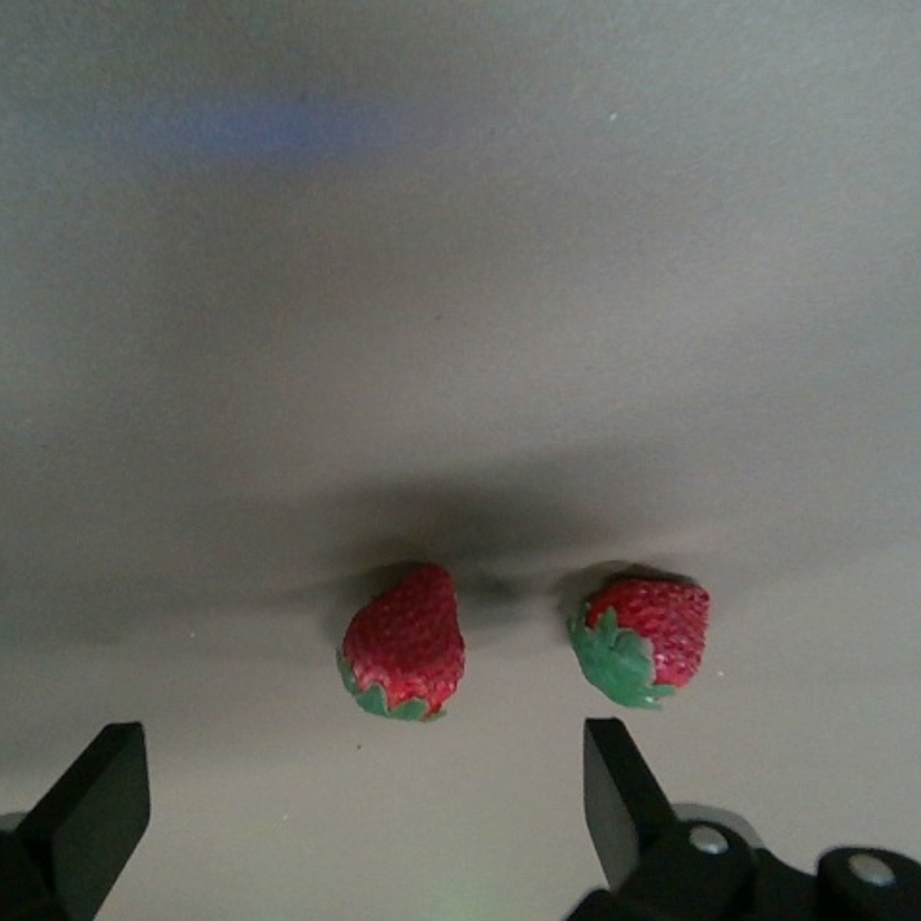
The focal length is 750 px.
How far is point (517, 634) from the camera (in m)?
0.21
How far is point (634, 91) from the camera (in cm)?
12.8
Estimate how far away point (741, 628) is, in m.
0.21
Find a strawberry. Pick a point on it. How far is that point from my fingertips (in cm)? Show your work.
Where the fingertips would meet: pixel (366, 733), depth ≈ 16.4 cm
Strawberry: pixel (403, 651), depth ≈ 17.5 cm
Forward = object depth - fingertip depth = 17.5 - 16.4 = 1.1 cm
Right of the fingertips ≈ 0.8 cm
Down from the fingertips ≈ -1.6 cm
Total distance = √(forward² + right² + down²) = √(1.1² + 0.8² + (-1.6)²) = 2.1 cm
